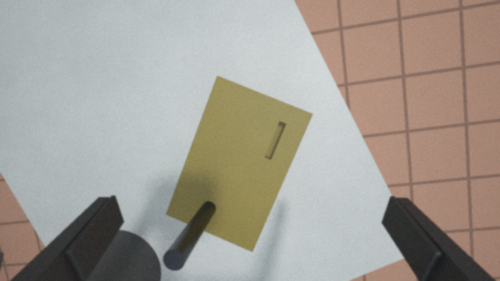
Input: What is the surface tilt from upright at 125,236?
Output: about 6 degrees
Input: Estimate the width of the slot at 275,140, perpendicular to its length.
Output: about 6 millimeters
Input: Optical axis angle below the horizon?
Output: about 82 degrees
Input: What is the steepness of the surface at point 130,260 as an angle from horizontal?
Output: about 85 degrees
